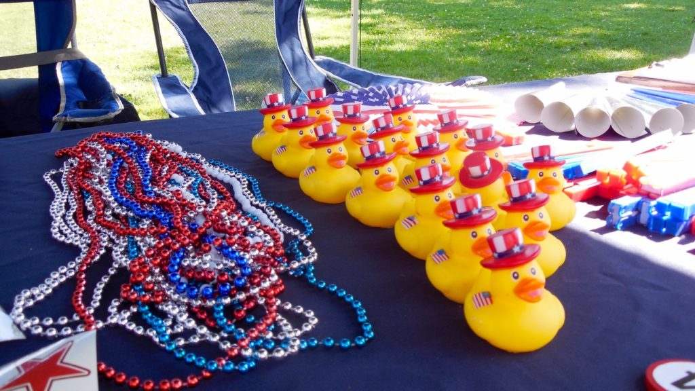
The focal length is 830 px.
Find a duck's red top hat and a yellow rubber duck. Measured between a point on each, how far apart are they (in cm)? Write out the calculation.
Duck's red top hat: pixel (510, 250), depth ≈ 42.0 cm
Yellow rubber duck: pixel (514, 298), depth ≈ 42.8 cm
Difference across the image ≈ 2.6 cm
Depth difference = 42.8 - 42.0 = 0.8 cm
Distance = √(difference across the image² + depth difference²) = √(2.6² + 0.8²) = 2.7 cm
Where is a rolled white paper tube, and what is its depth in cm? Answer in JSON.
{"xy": [538, 102], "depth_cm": 76.6}
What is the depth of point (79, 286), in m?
0.502
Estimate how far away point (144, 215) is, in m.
0.567
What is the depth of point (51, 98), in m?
0.970
